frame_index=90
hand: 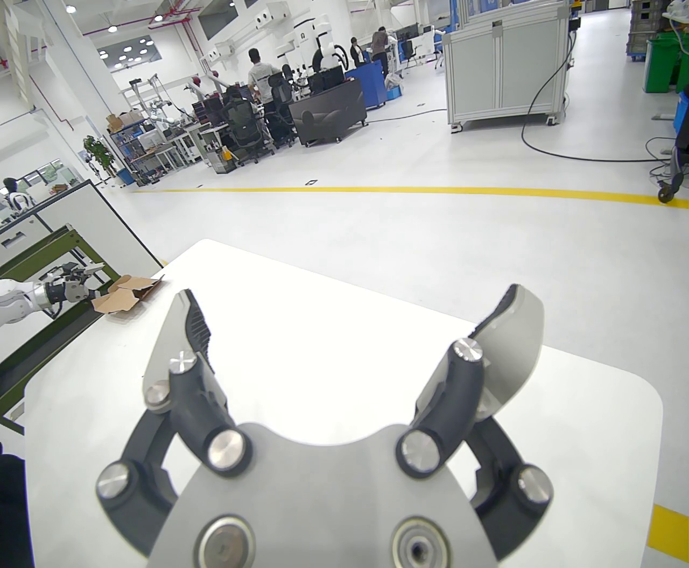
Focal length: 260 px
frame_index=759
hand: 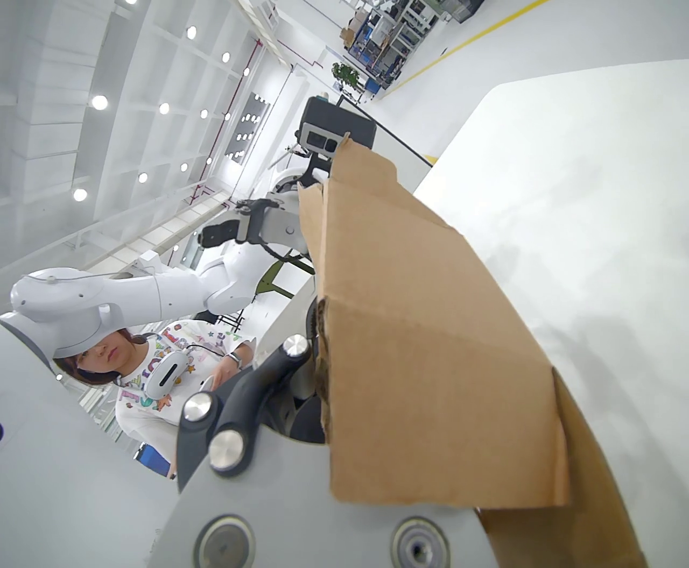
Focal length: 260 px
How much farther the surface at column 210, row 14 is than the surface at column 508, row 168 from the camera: 354.6 cm.
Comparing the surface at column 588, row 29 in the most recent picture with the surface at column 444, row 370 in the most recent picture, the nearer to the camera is the surface at column 444, row 370 in the most recent picture.
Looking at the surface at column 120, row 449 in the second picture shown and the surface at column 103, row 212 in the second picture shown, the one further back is the surface at column 103, row 212 in the second picture shown.
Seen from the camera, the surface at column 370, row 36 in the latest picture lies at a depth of 284.6 cm.
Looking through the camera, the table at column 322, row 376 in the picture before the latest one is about 34.6 cm away.
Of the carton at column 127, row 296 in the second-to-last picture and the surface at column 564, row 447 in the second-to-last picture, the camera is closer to the surface at column 564, row 447 in the second-to-last picture.
